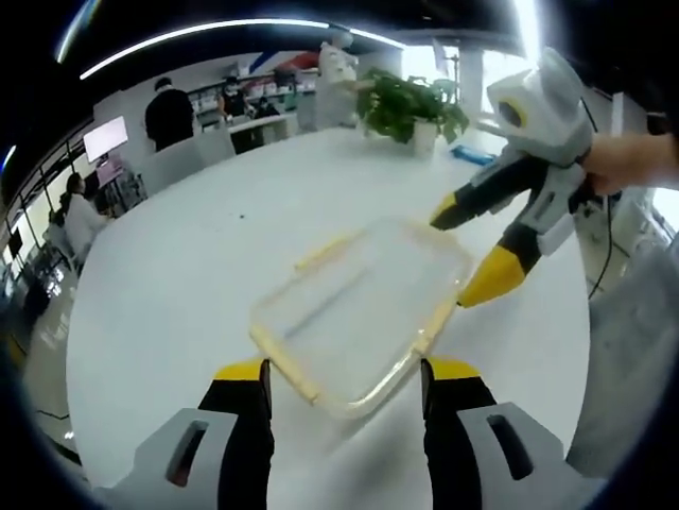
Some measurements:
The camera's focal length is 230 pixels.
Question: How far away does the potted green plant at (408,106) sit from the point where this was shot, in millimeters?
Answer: 516 mm

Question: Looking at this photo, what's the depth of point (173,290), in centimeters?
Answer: 27.1 cm

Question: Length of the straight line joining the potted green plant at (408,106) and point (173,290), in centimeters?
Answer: 69.4 cm

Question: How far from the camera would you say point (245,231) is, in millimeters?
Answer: 377 mm

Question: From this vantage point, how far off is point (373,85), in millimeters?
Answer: 520 mm

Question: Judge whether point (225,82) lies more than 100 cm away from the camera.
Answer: yes

